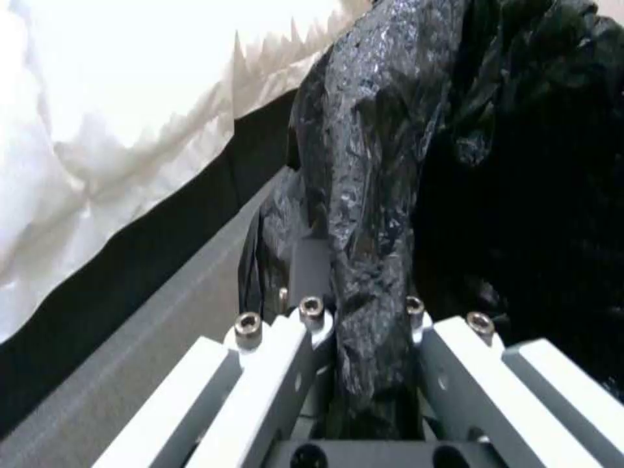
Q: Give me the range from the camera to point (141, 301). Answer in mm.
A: 407 millimeters
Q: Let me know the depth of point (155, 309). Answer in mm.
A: 412 millimeters
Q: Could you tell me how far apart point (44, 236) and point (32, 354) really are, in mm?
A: 94 millimeters
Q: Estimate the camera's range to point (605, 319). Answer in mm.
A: 189 millimeters
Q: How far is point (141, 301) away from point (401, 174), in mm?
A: 398 millimeters
